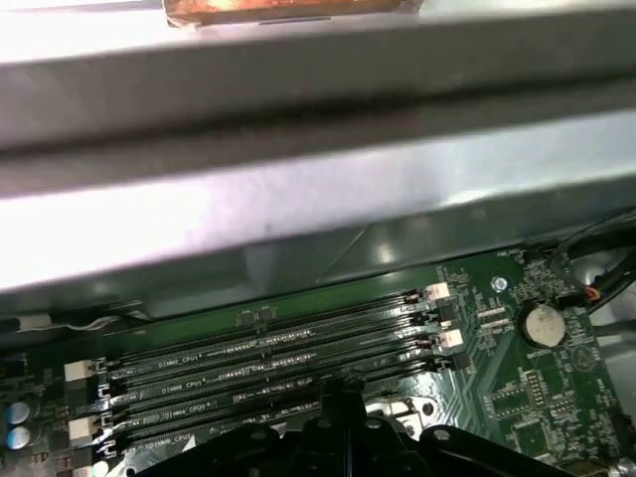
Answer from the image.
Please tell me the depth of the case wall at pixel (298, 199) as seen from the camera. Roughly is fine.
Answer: 0.03 m
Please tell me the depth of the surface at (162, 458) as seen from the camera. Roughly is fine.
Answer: 0.16 m
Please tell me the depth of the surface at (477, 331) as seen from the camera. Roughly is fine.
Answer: 0.19 m
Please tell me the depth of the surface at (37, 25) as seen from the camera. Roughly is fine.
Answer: 0.21 m
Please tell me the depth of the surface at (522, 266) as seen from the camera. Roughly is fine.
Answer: 0.20 m
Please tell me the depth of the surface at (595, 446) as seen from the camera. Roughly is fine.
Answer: 0.18 m
